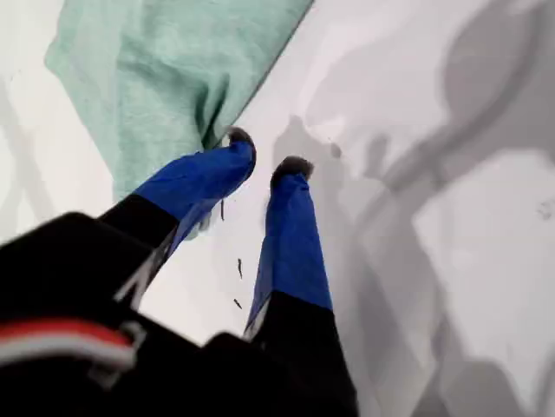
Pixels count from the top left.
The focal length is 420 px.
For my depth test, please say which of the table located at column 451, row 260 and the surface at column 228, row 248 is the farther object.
The surface at column 228, row 248.
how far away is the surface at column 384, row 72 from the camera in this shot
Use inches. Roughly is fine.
~7 in.
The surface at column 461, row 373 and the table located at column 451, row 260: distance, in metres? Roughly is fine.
~0.04 m.
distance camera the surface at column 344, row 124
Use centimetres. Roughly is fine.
~19 cm.
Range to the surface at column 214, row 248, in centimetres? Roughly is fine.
~24 cm.
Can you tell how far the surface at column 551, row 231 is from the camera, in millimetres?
~145 mm.
